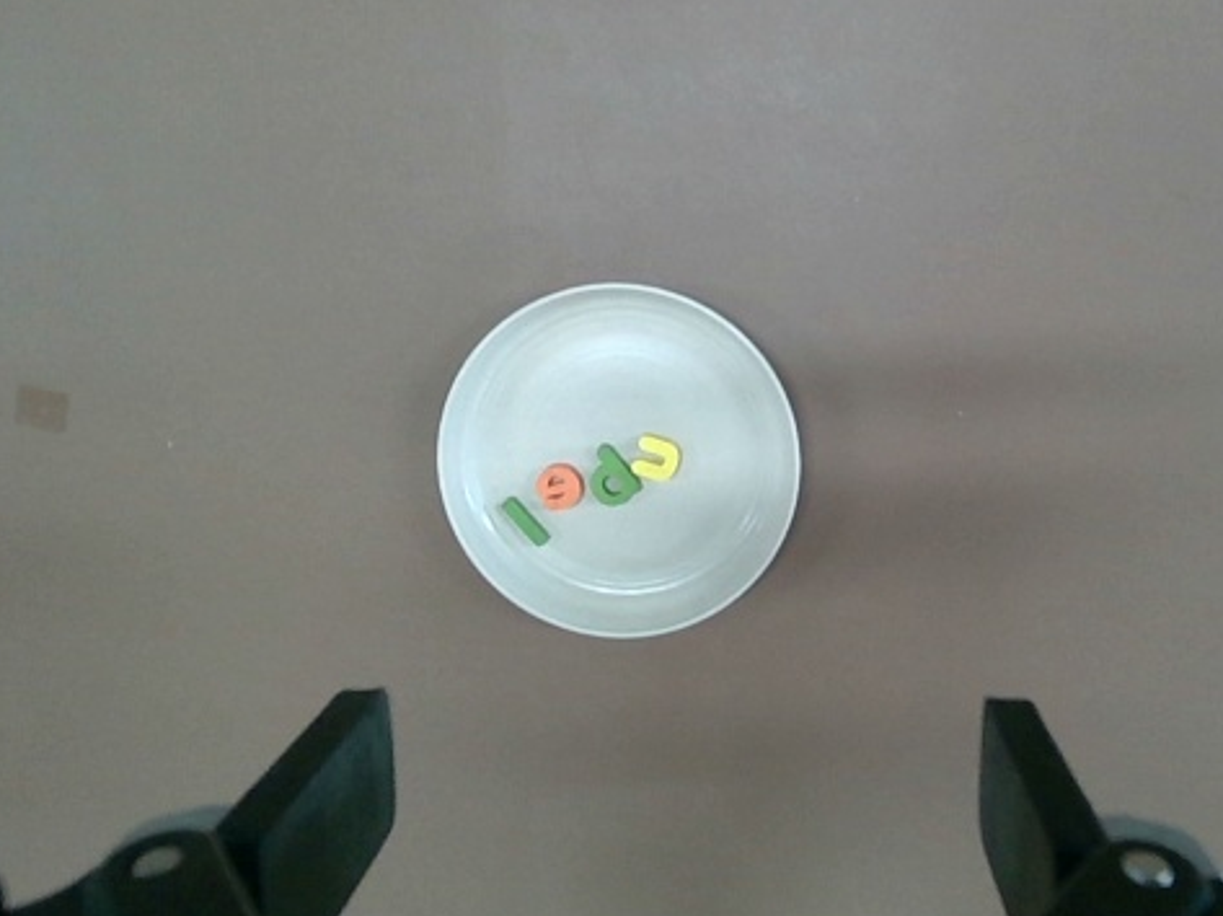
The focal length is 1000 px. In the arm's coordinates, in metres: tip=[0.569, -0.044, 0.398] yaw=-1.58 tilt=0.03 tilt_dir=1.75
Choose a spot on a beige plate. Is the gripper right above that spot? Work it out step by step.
Beige plate: at (629, 363)
Spot straight below the gripper: (752, 377)
Gap right in the image ~ -0.068 m
Gap up in the image ~ 0.007 m
Image right, in the arm's axes = (cos(yaw), sin(yaw)) = (cos(-1.58), sin(-1.58)) = (-0.009, -1.000)
Image up, in the arm's axes = (-sin(yaw), cos(yaw)) = (1.000, -0.009)
Move = gap right * image right + gap up * image up = -0.068 * (-0.009, -1.000) + 0.007 * (1.000, -0.009) = (0.008, 0.068) m
New position = tip + move = (0.569, -0.044) + (0.008, 0.068) = (0.577, 0.024) m
Distance to move = sqrt(0.008**2 + 0.068**2) = 0.068 m
Lined up (within 0.02 m)? 0.068 >= 0.02, so no
